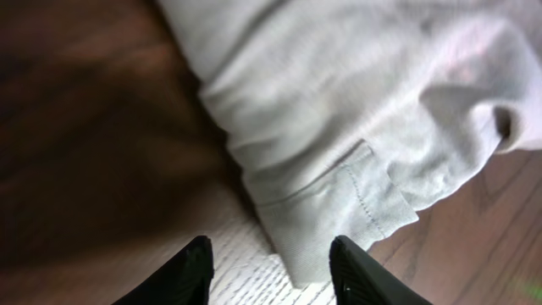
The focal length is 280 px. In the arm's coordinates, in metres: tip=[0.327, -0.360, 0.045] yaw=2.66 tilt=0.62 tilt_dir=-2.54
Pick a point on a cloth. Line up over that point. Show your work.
Cloth: at (369, 94)
Spot straight below the gripper: (239, 224)
Offset right in the image ≈ 0.042 m
Offset up in the image ≈ 0.060 m
Image right, in the arm's axes = (cos(yaw), sin(yaw)) = (cos(2.66), sin(2.66)) = (-0.886, 0.463)
Image up, in the arm's axes = (-sin(yaw), cos(yaw)) = (-0.463, -0.886)
Move = offset right · image right + offset up · image up = 0.042 · (-0.886, 0.463) + 0.060 · (-0.463, -0.886) = (-0.065, -0.034) m
New position = tip + move = (0.327, -0.360) + (-0.065, -0.034) = (0.262, -0.394) m
Length of the move = √((-0.065)² + (-0.034)²) = 0.073 m
Lined up to begin with (within 0.02 m)? 0.073 ≥ 0.02, so no
